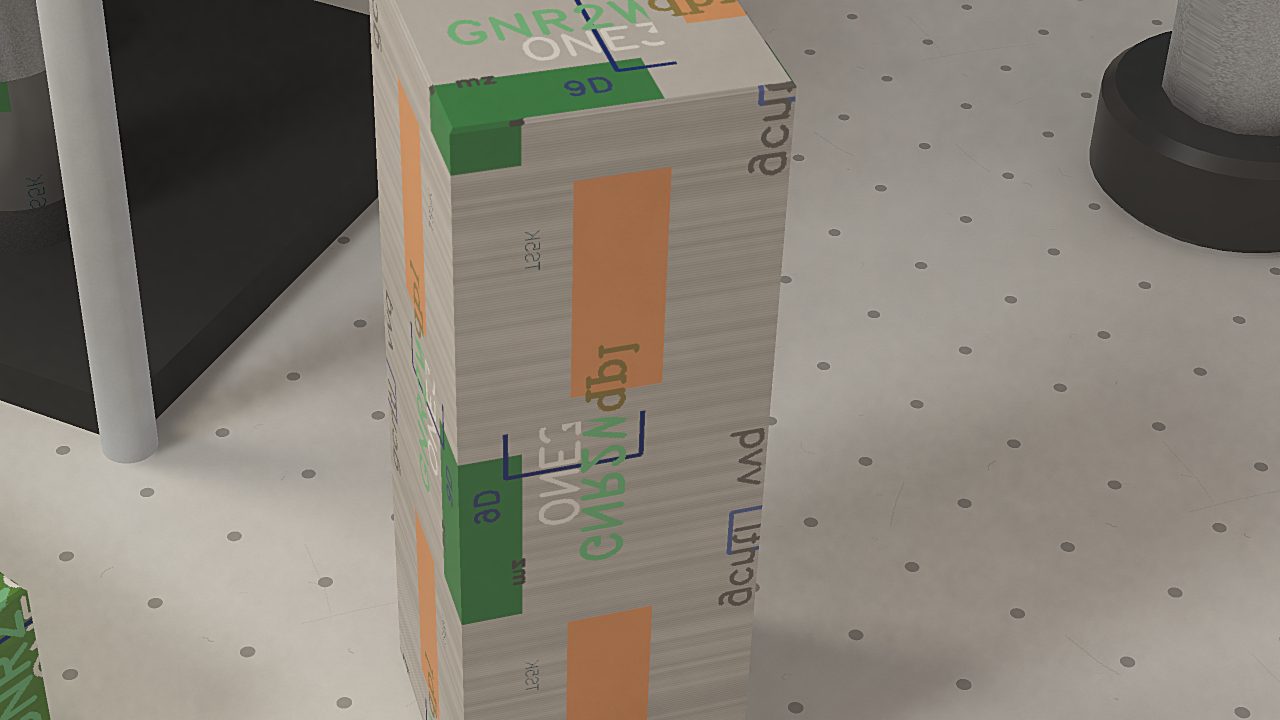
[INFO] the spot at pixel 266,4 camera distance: 83.8 cm
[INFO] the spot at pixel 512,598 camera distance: 50.4 cm
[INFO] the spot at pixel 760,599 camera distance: 62.6 cm
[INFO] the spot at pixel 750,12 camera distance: 87.3 cm
